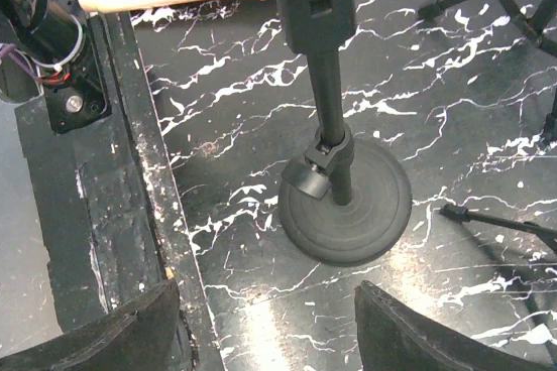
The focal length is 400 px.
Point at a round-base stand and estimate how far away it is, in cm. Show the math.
Pixel: (352, 234)
Endpoints: (292, 241), (405, 175)
Apparent size = √((405 − 292)² + (241 − 175)²) = 131 px
Physical size ≈ 11.4 cm
Distance from the camera = focal length × physical size ÷ apparent size = 400 × 11.4 ÷ 131 = 34.8 cm
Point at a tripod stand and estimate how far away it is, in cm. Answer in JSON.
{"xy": [532, 26], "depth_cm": 32.1}
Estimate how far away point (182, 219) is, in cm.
38.9
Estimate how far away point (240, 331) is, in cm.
35.5
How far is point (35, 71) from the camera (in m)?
0.448
